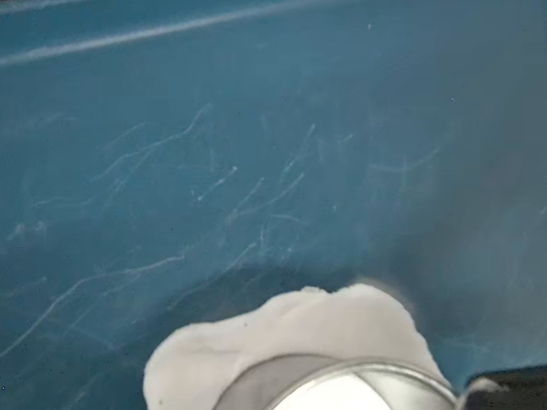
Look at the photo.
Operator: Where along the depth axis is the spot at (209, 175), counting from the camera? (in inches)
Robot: The range from the camera to the spot at (209, 175) is 5.1 in.
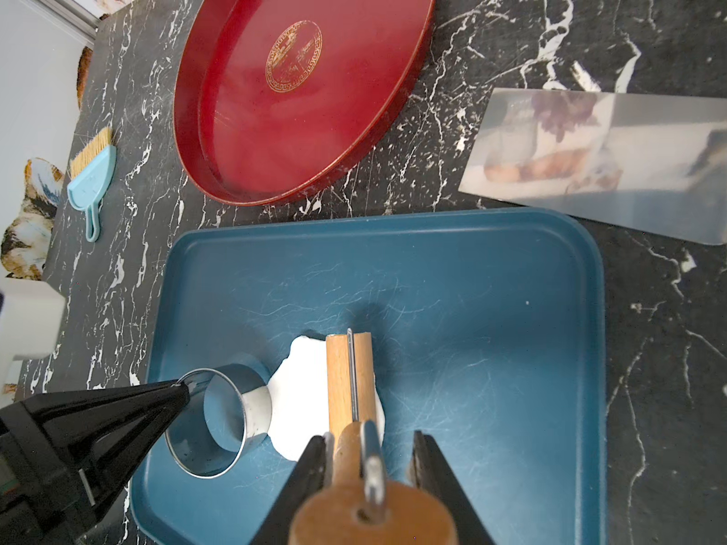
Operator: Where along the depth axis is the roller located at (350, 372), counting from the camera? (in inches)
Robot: The range from the camera to the roller located at (350, 372) is 6.8 in.
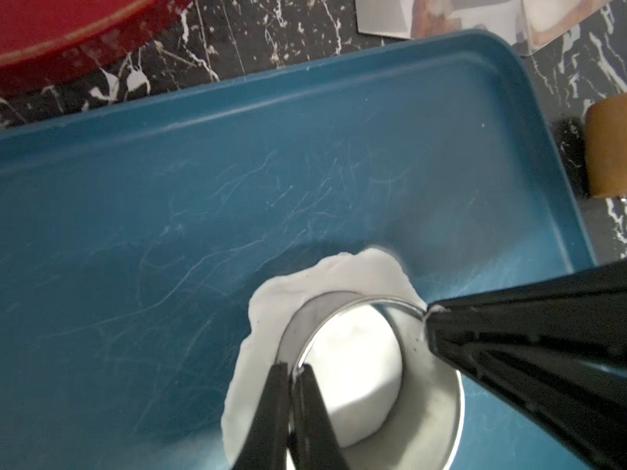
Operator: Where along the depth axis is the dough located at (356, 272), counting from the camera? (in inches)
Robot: The range from the camera to the dough located at (356, 272) is 4.9 in.
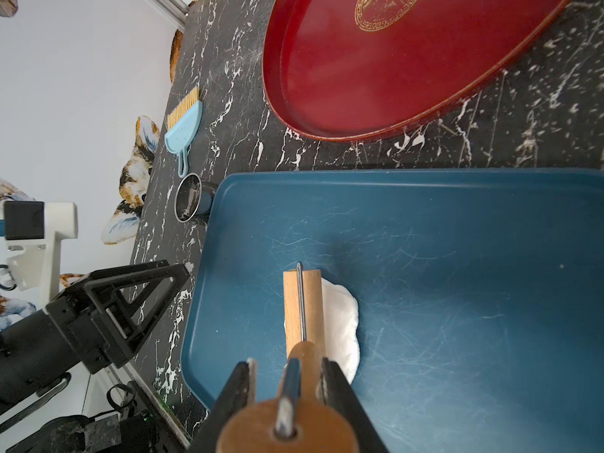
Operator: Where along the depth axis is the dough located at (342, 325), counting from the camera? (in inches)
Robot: The range from the camera to the dough located at (342, 325) is 8.6 in.
